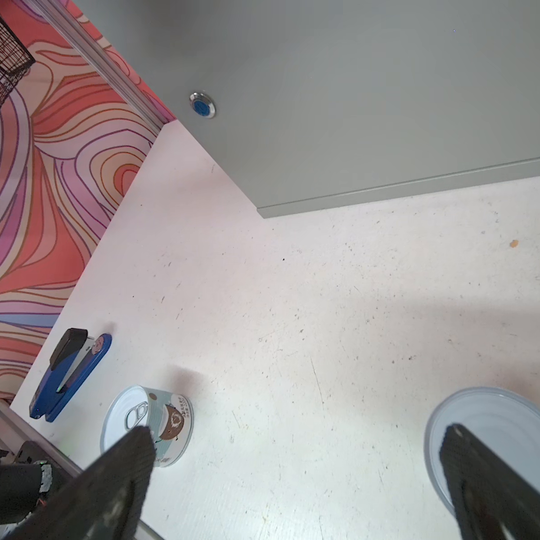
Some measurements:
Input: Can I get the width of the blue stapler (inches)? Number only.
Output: 2.3
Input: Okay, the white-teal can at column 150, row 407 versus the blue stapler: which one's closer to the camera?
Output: white-teal can
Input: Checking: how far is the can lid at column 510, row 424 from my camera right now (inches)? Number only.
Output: 6.8
